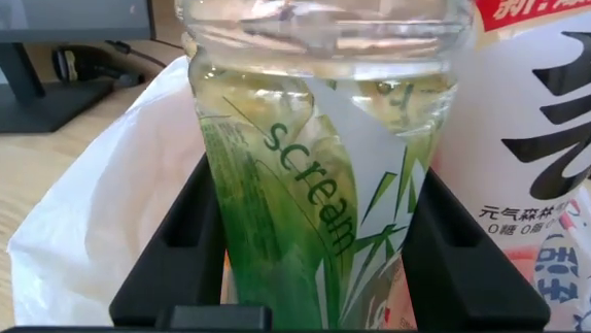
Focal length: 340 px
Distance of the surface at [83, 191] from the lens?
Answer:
around 146 mm
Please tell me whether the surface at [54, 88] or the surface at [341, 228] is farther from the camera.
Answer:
the surface at [54, 88]
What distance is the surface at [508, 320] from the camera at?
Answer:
around 66 mm
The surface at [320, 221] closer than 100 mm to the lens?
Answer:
yes
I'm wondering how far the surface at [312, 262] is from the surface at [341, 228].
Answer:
around 12 mm
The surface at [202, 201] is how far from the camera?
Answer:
around 95 mm
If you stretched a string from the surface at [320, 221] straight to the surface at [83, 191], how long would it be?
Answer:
around 120 mm
